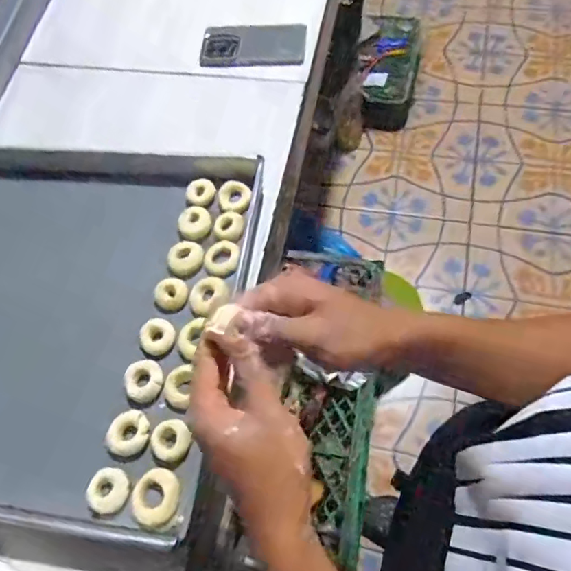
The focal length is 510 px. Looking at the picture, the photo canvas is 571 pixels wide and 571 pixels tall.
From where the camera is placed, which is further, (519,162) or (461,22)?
(461,22)

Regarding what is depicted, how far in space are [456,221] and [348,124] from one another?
1.725 feet

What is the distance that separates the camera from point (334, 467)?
38.1 centimetres

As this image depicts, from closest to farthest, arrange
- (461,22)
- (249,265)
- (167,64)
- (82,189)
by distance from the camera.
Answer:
(249,265)
(82,189)
(167,64)
(461,22)

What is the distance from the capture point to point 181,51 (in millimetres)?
1632

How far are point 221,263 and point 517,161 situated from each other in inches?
60.82

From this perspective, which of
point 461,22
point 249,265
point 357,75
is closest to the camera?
point 249,265

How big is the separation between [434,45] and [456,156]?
0.565 m

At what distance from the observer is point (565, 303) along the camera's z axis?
1.565 metres

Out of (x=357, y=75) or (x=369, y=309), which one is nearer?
(x=369, y=309)

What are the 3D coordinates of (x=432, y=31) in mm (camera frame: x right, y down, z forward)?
(615, -1067, 2149)

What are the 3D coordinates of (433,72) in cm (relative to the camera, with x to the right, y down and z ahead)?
(59.0, -85.0, 204.3)

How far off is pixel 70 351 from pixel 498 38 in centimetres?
210.5

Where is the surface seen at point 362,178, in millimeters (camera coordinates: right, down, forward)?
(270, -379, 1809)

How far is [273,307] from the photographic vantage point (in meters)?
0.387

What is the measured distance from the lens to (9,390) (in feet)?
2.390

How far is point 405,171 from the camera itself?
1833 mm

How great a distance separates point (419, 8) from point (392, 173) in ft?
3.535

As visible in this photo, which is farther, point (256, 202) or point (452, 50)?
point (452, 50)

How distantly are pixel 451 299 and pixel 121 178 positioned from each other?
1186 millimetres

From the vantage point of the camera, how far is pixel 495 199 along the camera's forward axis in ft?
5.822

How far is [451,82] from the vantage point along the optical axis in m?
2.024

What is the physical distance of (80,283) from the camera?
763mm
